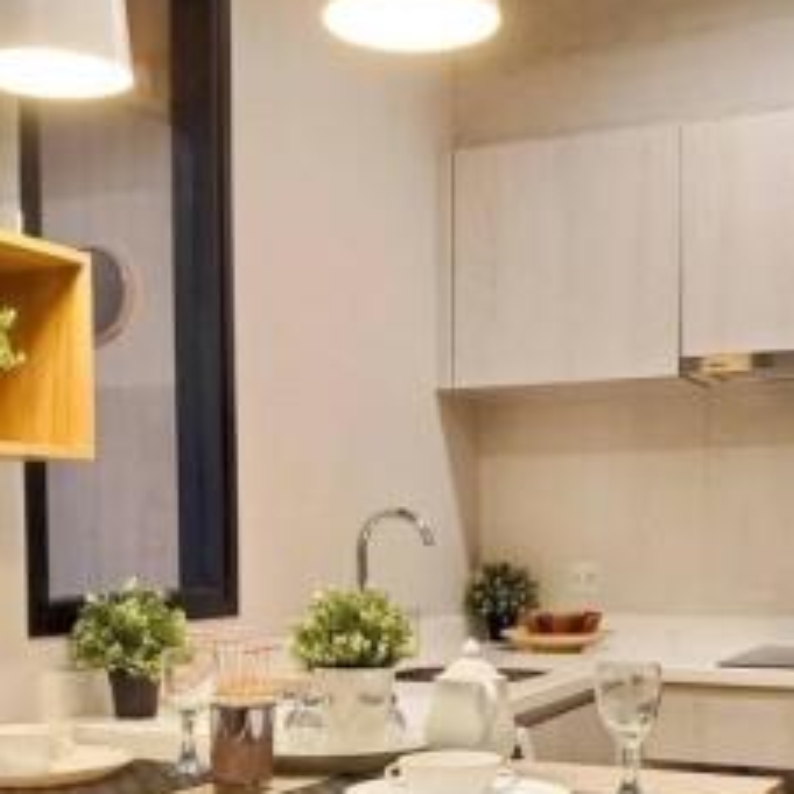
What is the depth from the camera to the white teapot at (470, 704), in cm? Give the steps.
Opposite edges: (471, 637), (471, 748)
Real size across the line of sight ~ 14.2 cm
Apparent size = 748 - 637 = 111 px
Focal length ~ 1380 px
Depth = focal length * real size / apparent size = 1380 * 14.2 / 111 = 176.5 cm
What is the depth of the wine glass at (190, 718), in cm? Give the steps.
Opposite edges: (192, 643), (192, 778)
Real size across the line of sight ~ 20.4 cm
Apparent size = 778 - 643 = 135 px
Depth = focal length * real size / apparent size = 1380 * 20.4 / 135 = 208.5 cm
